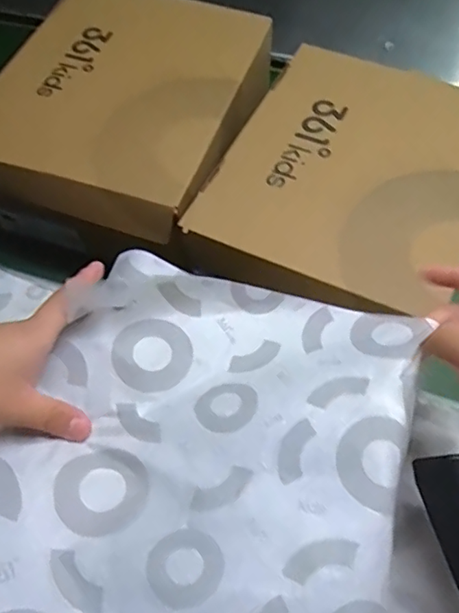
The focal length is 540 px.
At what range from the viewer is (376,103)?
526mm

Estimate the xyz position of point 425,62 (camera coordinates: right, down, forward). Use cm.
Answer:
(26.9, -33.4, 74.6)

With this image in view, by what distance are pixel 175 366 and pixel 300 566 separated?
0.13m

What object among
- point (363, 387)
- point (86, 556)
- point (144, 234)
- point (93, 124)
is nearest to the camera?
point (86, 556)

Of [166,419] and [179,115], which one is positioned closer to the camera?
[166,419]

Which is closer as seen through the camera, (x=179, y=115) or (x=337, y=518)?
(x=337, y=518)

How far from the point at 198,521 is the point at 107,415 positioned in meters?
0.08

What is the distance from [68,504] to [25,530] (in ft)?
0.08

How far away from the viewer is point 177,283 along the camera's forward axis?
13.11 inches

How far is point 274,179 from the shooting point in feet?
1.64

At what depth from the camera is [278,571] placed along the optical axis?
25.1 centimetres

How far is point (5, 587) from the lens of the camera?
0.769 ft

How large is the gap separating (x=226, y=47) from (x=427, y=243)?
30.0 centimetres

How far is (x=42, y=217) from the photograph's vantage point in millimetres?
561

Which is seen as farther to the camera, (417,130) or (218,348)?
(417,130)

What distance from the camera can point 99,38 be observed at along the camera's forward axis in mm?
571

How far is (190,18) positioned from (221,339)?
41.5cm

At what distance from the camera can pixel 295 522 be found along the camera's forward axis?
0.865 feet

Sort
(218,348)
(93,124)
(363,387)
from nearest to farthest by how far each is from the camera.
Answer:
(363,387), (218,348), (93,124)

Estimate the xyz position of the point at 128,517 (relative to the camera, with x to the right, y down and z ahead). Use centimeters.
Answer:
(-5.1, 10.6, 27.2)

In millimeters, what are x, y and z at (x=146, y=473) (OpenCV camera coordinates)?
(-44, 88, 287)

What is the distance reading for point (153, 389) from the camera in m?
0.32

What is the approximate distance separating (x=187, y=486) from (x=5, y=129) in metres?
0.42
